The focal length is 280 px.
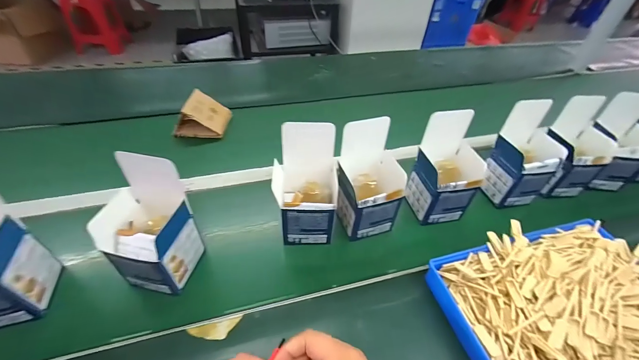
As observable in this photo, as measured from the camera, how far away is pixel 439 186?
1.487 feet

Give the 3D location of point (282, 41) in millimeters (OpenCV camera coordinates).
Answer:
(-265, -984, 2019)

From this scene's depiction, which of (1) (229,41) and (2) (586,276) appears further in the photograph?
(1) (229,41)

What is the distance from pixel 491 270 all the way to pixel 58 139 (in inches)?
57.36

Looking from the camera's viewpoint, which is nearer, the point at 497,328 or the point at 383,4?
the point at 497,328

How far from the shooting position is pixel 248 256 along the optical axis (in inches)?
22.68

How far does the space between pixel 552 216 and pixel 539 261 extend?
2.974 feet

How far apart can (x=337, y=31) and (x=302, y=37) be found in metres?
0.259

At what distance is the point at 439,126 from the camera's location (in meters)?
0.467

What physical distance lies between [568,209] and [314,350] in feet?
3.931

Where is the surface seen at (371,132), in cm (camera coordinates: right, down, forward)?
(8.3, -7.5, 45.1)

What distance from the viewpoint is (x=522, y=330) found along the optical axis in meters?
0.348

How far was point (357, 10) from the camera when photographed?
76.87 inches

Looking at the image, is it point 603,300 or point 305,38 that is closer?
point 603,300

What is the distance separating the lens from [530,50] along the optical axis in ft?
3.517

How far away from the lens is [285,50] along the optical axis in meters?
2.073

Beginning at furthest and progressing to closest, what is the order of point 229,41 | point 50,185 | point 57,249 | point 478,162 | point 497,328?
1. point 229,41
2. point 50,185
3. point 57,249
4. point 478,162
5. point 497,328

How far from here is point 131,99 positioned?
0.965m

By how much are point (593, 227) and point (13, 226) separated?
2.754ft

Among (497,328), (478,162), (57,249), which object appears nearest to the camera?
(497,328)

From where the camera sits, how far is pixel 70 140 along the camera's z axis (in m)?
1.136

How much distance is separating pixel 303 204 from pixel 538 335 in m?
0.331

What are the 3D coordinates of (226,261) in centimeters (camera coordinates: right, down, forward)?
(-18.1, 15.9, 55.4)
